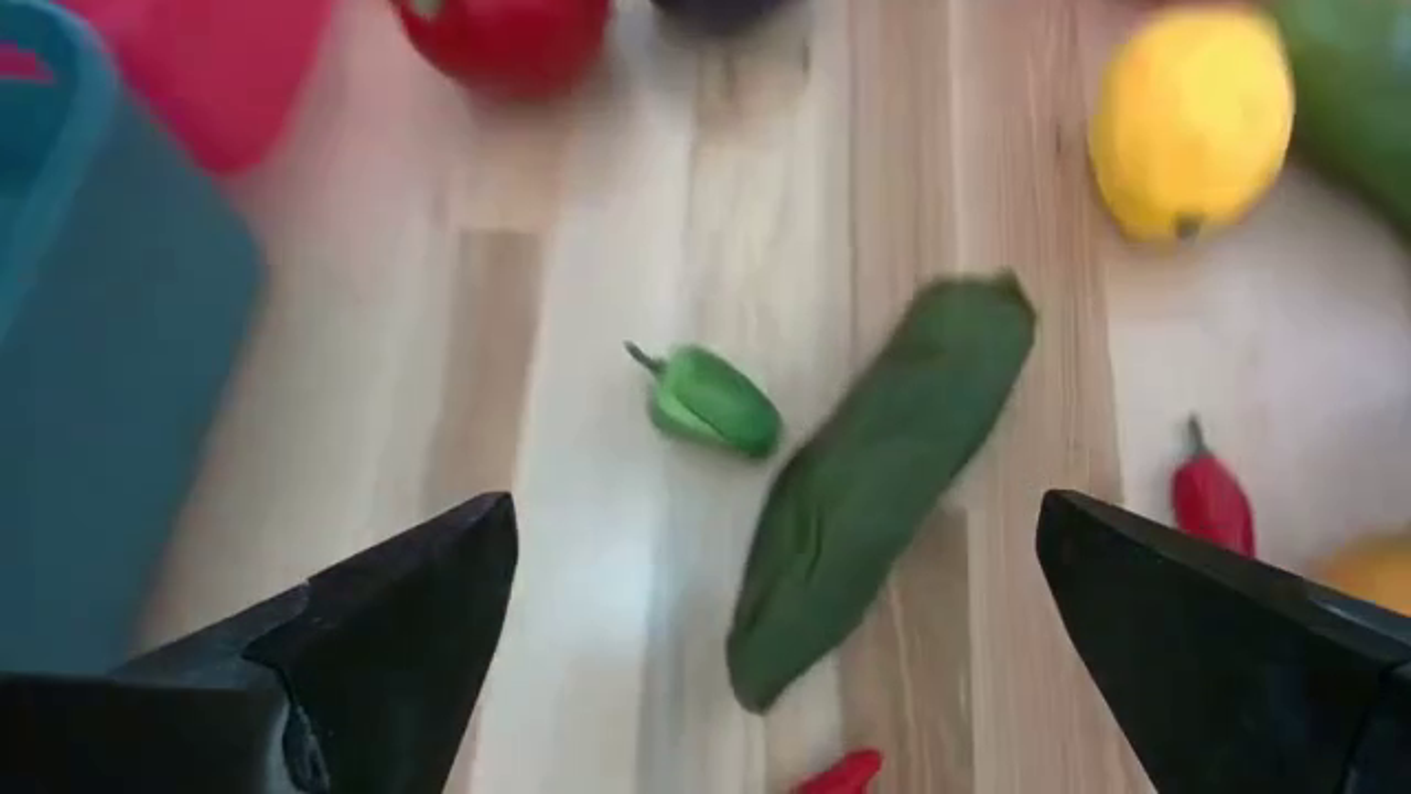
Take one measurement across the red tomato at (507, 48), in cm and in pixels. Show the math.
Real span ≈ 5.5 cm
Endpoints: (417, 48), (600, 48)
Span in pixels = 600 - 417 = 183 px
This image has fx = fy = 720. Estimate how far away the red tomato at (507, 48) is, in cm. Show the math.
Distance = focal length · real span / span in pixels = 720 · 5.5 / 183 = 21.6 cm
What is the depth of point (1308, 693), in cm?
6.4
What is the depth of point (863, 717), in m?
0.186
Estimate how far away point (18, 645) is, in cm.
16.4
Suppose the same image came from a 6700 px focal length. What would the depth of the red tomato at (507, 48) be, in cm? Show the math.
Distance = focal length · real span / span in pixels = 6700 · 5.5 / 183 = 201.4 cm
